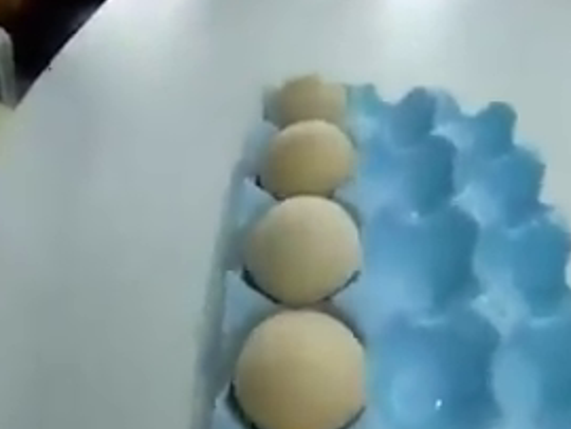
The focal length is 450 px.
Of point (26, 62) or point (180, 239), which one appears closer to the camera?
point (180, 239)

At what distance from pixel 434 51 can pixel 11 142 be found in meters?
0.33

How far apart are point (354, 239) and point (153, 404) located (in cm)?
9.8

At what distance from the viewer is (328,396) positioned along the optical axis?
112mm

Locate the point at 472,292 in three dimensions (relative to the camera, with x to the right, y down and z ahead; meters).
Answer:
(0.067, 0.026, 0.147)

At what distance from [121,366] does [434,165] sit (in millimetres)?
164

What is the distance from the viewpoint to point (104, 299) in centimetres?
18.8

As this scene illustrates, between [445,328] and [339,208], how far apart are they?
2.22 inches

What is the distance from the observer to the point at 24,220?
8.92 inches

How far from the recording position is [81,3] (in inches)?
35.61

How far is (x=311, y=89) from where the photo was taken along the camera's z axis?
203mm

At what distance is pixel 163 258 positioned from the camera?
20.1 centimetres

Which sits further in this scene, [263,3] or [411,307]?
[263,3]

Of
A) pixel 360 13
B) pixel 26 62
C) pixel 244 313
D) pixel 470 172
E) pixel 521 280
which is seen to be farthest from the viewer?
pixel 26 62

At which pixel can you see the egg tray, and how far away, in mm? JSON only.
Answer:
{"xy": [498, 347], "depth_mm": 133}

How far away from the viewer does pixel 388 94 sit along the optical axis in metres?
0.28

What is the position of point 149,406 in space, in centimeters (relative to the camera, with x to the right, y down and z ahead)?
(-5.3, 7.2, 15.4)

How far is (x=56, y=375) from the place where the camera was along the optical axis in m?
0.16
